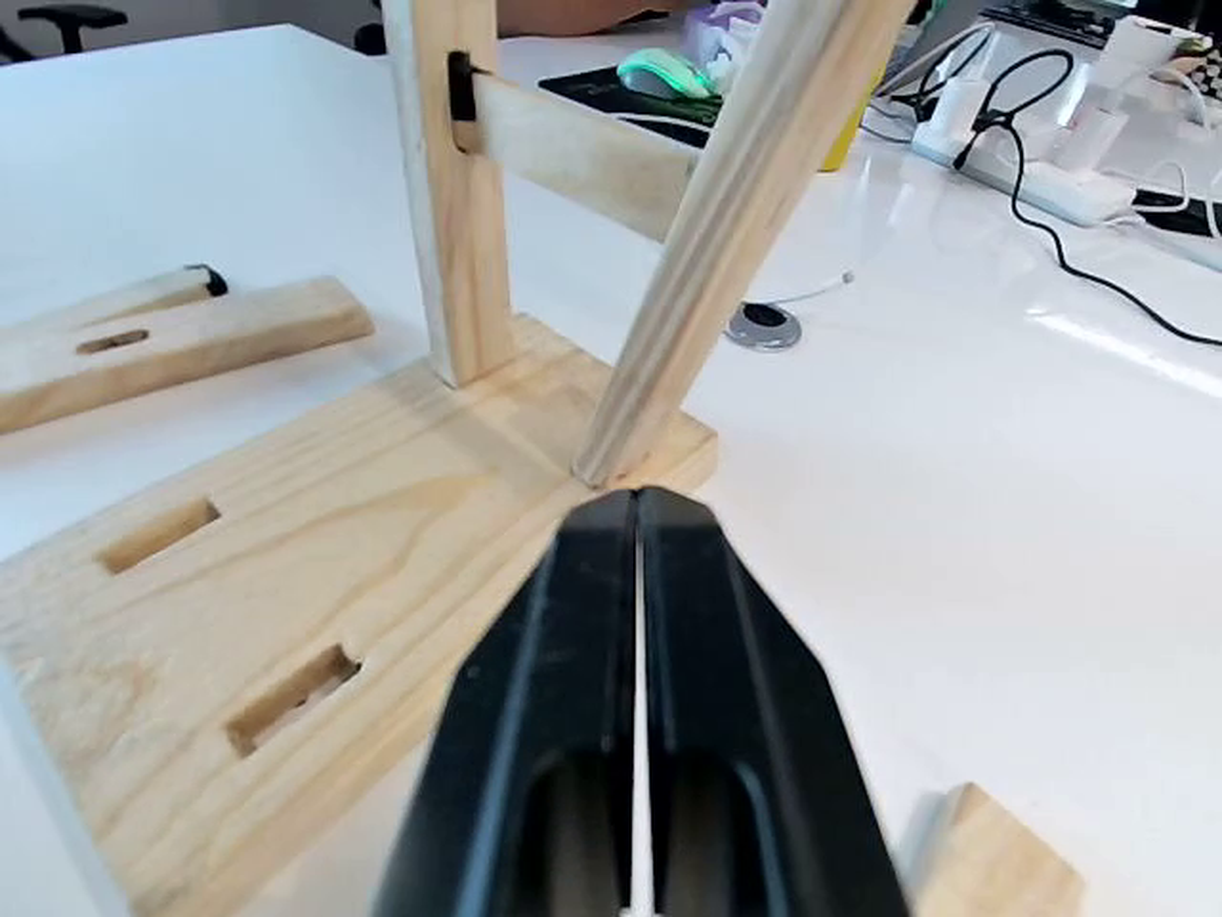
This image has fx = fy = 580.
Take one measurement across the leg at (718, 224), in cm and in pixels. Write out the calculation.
True size ≈ 2.7 cm
Endpoints: (682, 204), (767, 252)
Apparent size = √((767 − 682)² + (252 − 204)²) = 98 px
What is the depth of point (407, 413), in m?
0.255
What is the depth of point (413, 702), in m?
0.176
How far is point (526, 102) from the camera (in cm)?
19.2
